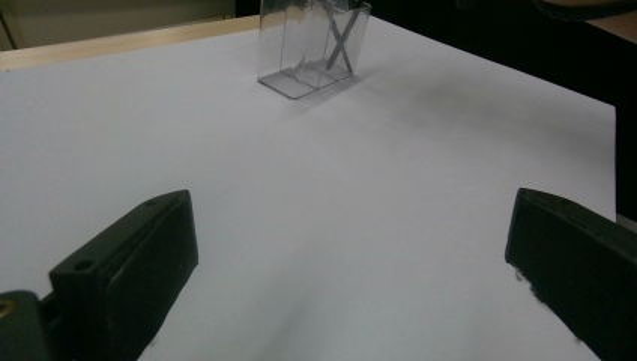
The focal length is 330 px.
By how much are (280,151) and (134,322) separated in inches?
8.79

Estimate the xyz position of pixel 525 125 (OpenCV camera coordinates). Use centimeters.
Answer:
(26.2, -7.0, 41.2)

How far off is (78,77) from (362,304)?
0.33 m

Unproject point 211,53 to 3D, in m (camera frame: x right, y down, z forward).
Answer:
(-0.133, -0.157, 0.401)

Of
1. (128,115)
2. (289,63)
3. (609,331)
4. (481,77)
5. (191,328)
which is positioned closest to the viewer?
(609,331)

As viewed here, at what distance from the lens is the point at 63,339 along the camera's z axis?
0.183 feet

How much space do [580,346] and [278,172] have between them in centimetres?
22.6

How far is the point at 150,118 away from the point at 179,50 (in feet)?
0.50

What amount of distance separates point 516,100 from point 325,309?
44.9cm

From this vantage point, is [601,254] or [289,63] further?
[289,63]

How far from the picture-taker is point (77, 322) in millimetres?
57

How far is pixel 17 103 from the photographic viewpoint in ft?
0.87

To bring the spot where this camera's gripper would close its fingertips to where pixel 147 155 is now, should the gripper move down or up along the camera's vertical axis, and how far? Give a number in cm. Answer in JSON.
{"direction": "up", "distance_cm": 2.6}

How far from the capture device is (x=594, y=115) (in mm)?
480

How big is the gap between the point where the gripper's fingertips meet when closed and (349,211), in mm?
130

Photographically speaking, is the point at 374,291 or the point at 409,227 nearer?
the point at 374,291

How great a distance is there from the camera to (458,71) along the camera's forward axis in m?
0.52

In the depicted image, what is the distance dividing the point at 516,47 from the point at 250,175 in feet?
2.36

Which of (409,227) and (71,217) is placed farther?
(409,227)

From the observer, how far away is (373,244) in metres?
0.22

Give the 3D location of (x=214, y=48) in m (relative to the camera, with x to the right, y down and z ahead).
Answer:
(-0.133, -0.167, 0.412)

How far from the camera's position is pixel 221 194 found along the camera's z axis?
23.1cm

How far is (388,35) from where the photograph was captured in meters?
0.59

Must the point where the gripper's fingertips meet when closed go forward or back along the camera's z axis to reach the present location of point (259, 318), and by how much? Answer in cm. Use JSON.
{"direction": "forward", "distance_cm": 5.7}

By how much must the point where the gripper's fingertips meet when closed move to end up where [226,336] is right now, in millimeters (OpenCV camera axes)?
(-56, 70, 48)

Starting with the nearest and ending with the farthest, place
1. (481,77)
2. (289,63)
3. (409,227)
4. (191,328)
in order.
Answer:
1. (191,328)
2. (409,227)
3. (289,63)
4. (481,77)

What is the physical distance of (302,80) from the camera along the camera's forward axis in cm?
34.2
